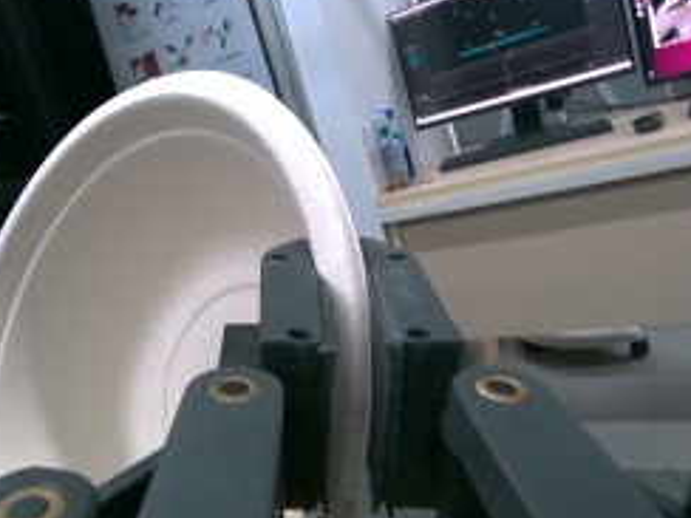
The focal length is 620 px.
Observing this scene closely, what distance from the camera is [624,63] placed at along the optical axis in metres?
1.639

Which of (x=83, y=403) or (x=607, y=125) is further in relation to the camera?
(x=607, y=125)

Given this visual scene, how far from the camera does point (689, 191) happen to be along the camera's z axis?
1.323 meters

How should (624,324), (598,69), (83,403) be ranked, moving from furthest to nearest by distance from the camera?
1. (598,69)
2. (624,324)
3. (83,403)

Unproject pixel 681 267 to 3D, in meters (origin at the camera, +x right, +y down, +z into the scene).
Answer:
(0.707, 0.018, 1.382)

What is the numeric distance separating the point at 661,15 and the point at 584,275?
679 millimetres

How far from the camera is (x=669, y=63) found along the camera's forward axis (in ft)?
5.254

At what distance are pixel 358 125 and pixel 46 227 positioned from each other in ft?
4.653

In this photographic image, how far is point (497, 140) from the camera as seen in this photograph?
1.853m

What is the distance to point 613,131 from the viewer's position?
1.562 metres

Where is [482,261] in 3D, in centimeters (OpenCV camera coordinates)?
(33.0, 0.7, 155.0)

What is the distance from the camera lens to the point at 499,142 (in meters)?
1.807

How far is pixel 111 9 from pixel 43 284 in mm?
1723

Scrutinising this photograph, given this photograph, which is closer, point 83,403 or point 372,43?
point 83,403

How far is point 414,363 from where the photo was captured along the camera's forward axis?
0.078m

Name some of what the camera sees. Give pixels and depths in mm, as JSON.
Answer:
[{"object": "white paper bowl", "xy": [140, 324], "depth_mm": 196}]

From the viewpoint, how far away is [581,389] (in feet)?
6.193

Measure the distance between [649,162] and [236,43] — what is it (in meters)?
0.996
